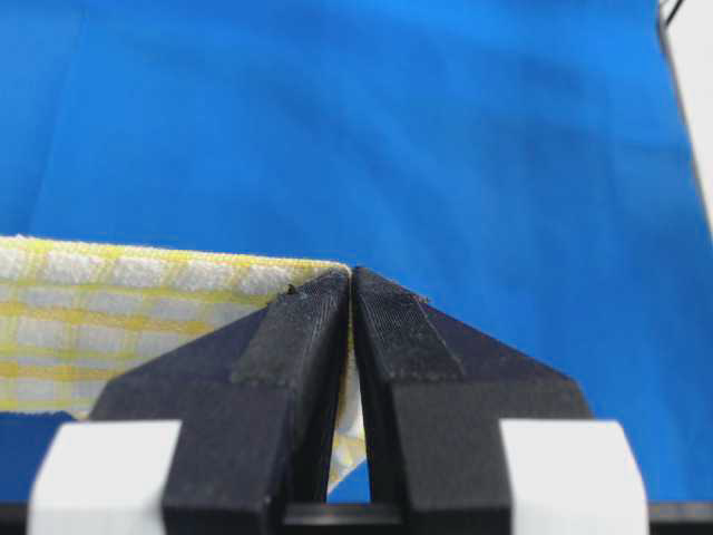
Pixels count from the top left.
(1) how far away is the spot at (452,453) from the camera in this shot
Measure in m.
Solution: ~0.068 m
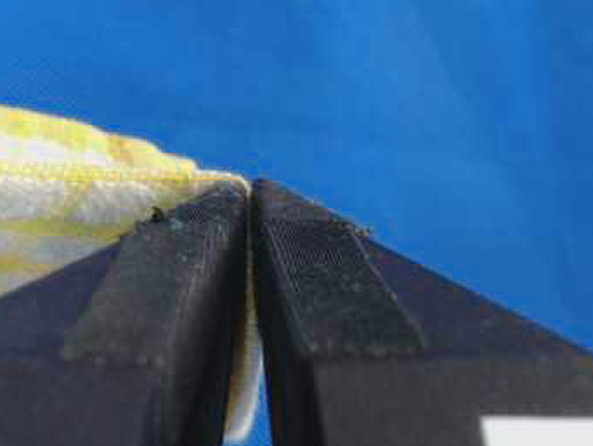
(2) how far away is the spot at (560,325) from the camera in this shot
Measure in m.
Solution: ~0.288 m
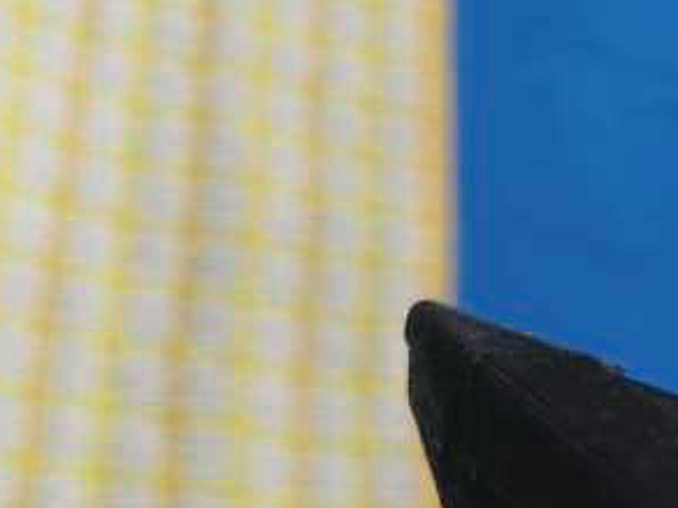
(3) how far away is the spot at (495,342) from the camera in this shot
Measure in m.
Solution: ~0.137 m
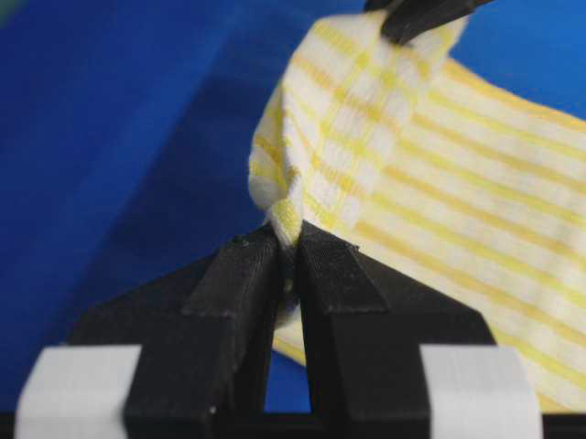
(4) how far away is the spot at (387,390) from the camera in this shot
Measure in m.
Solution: ~0.065 m
